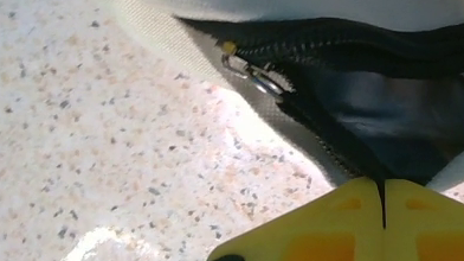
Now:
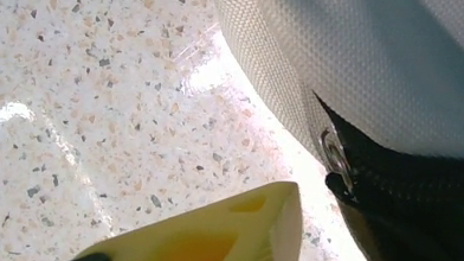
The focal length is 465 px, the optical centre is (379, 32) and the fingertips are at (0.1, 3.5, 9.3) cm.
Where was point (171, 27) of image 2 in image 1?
[99, 51]
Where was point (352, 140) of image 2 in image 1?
[224, 36]
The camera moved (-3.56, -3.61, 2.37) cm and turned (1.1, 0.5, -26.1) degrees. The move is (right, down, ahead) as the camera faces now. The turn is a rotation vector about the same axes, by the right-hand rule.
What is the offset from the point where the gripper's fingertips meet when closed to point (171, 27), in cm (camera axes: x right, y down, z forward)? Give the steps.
In image 1: (99, 51)
Lens distortion: small
Without the rotation = (99, 51) rotated by (-1.1, -0.5, 26.1) degrees = (112, -67)
Parallax in y = -67 - 27 = -94 px
Pixels from centre = -67 - 32 = -99 px
Depth = (focal length * move down - pixels from centre * move ahead) / parallax = (465 * (-3.61) - (-99) * 2.37) / (-94) = (-1678.65 - (-234.63)) / (-94) = -1444.02 / (-94) = 15.4 cm
Right of the camera = (x - centre x) * depth / focal length = (171 - 379) * 15.4 / 465 = -6.9 cm
Down from the camera = (y - centre y) * depth / focal length = (27 - 32) * 15.4 / 465 = -0.2 cm
From the fingertips = (right, down, depth) - fingertips = (-6.9, -0.2, 15.4) - (0.1, 3.5, 9.3) = (-7.0, -3.7, 6.1) cm
Between the fingers? no
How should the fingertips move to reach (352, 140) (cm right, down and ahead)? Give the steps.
In image 1: (224, 36)
Lens distortion: small
Without the rotation = (224, 36) rotated by (-1.1, -0.5, 26.1) degrees = (232, -25)
Parallax in y = -25 - 140 = -165 px
Pixels from centre = -25 - 32 = -57 px
Depth = (focal length * move down - pixels from centre * move ahead) / parallax = (465 * (-3.61) - (-57) * 2.37) / (-165) = (-1678.65 - (-135.09)) / (-165) = -1543.56 / (-165) = 9.4 cm
Right of the camera = (x - centre x) * depth / focal length = (352 - 379) * 9.4 / 465 = -0.5 cm
Down from the camera = (y - centre y) * depth / focal length = (140 - 32) * 9.4 / 465 = 2.2 cm
From the fingertips = (right, down, depth) - fingertips = (-0.5, 2.2, 9.4) - (0.1, 3.5, 9.3) = (-0.6, -1.3, 0.1) cm
Between the fingers? maybe
